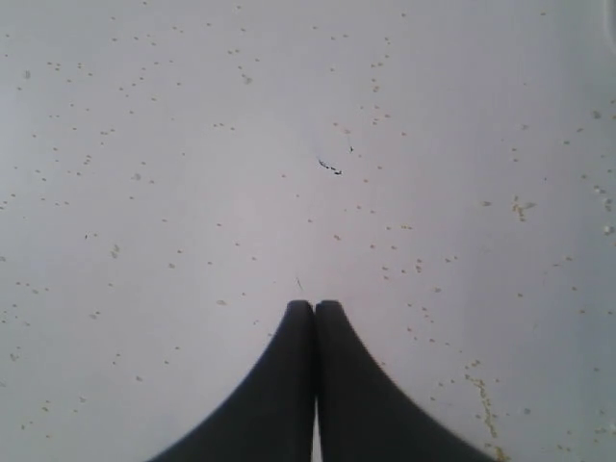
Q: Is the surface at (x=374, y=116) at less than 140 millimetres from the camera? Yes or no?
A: no
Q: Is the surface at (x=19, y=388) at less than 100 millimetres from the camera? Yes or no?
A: no
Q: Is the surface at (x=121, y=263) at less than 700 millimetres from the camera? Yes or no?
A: yes
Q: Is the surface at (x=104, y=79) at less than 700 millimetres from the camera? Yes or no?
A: yes
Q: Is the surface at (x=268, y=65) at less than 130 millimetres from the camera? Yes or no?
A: no
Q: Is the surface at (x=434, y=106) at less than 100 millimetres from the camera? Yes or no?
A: no
